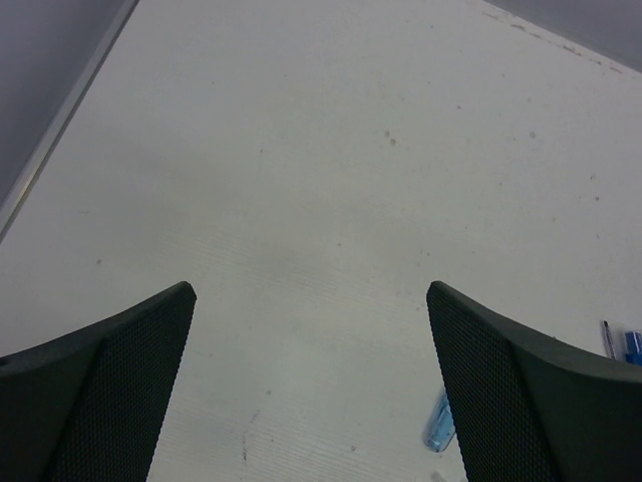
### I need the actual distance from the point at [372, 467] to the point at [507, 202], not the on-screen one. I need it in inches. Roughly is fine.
My estimate is 12 inches.

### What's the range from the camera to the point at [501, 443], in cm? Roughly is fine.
9 centimetres, roughly.

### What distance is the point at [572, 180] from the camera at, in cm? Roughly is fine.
I'd say 46 centimetres.

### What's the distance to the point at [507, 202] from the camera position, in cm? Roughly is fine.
About 44 centimetres.

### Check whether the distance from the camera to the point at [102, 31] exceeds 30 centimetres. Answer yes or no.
Yes.

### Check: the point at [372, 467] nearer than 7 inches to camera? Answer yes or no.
No.

